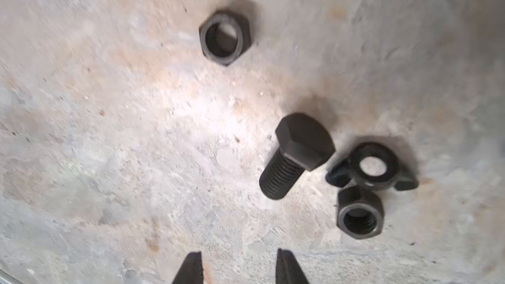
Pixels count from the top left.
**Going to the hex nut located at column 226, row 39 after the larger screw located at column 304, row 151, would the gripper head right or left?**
left

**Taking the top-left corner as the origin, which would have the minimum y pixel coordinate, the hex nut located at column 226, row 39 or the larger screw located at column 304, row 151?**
the hex nut

